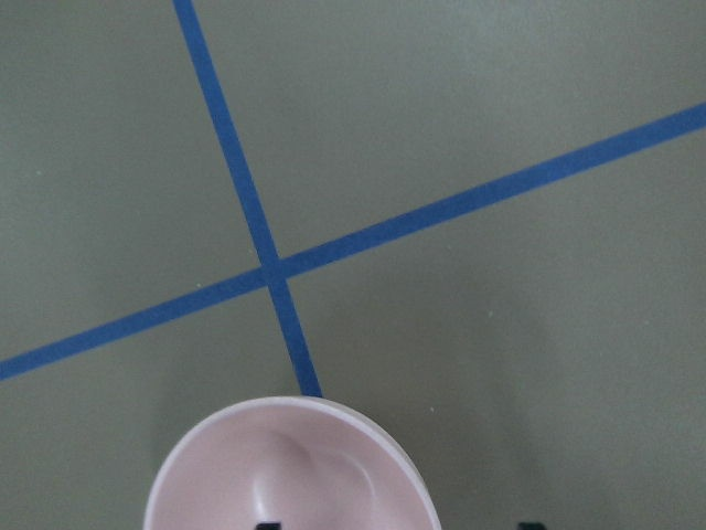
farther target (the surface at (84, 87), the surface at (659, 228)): the surface at (84, 87)
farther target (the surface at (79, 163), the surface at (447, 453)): the surface at (79, 163)
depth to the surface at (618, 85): 8.8 inches
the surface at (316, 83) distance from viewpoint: 9.9 inches
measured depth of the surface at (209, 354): 10.1 inches
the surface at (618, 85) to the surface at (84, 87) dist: 10.6 inches
